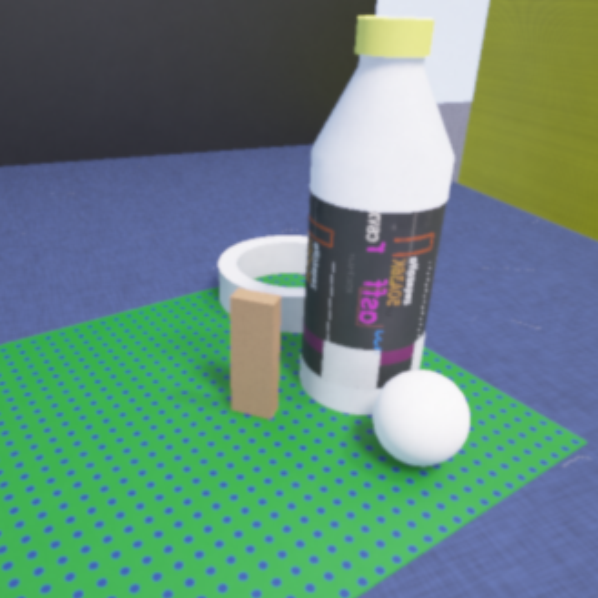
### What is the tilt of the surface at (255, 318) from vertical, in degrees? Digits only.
0

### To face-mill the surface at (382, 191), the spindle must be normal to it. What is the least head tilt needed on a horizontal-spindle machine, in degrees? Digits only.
0

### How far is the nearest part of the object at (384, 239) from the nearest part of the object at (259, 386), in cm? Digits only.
2.0

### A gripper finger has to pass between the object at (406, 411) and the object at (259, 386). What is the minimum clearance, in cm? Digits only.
4.7

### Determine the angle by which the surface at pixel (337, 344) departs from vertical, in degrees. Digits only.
0

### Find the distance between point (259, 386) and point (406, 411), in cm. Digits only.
7.1

